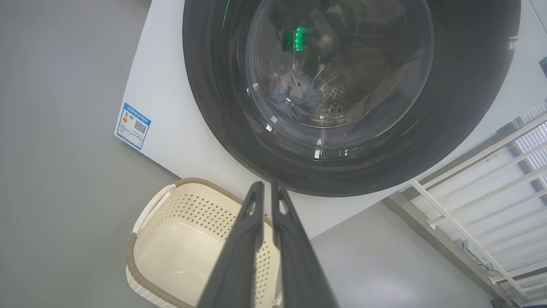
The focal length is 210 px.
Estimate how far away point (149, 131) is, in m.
0.482
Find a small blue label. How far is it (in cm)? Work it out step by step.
Position in the image: (133, 124)
Edges: (119, 121), (147, 131)
Apparent size = sqrt((147 - 119)^2 + (131 - 121)^2) = 30 px
Real size: about 7.2 cm
Distance from the camera = focal length * real size / apparent size = 210 * 7.2 / 30 = 50.4 cm
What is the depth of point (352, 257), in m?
0.882
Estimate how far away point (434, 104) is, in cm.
32.5
